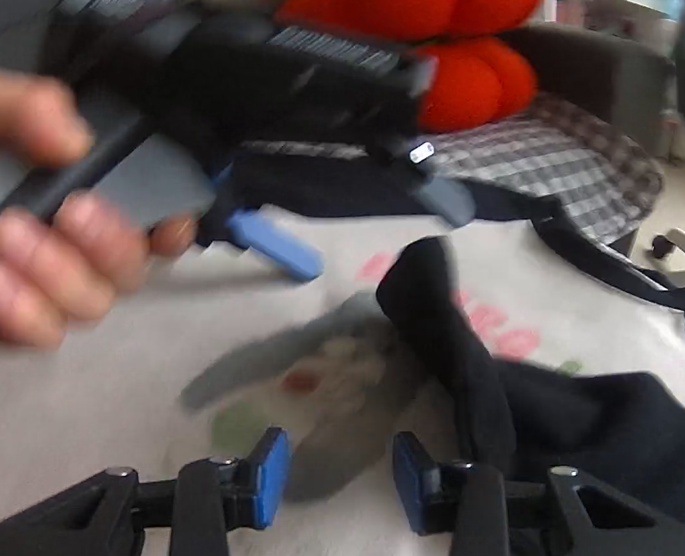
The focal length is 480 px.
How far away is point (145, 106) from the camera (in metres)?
0.16

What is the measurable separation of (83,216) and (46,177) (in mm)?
22

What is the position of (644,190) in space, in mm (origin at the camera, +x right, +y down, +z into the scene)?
(384, -121, 516)

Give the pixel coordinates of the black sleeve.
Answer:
(446, 343)

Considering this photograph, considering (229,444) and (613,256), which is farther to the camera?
(613,256)

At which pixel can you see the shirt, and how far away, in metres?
[77,413], 0.205 metres

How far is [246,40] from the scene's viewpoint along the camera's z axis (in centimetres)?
14.0

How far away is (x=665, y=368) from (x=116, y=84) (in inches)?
11.22

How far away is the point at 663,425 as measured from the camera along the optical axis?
17.4cm

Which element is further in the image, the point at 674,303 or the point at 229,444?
the point at 674,303

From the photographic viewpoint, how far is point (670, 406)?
18.3 centimetres

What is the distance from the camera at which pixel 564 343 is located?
23.1cm

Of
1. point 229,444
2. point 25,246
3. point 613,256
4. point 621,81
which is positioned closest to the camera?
point 25,246

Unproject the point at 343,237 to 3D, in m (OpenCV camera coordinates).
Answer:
(0.001, -0.027, 0.314)

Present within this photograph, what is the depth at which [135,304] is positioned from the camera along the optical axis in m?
0.27

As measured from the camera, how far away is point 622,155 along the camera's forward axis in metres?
0.54

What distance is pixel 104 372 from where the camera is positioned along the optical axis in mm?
228

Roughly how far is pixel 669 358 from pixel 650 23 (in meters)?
1.87
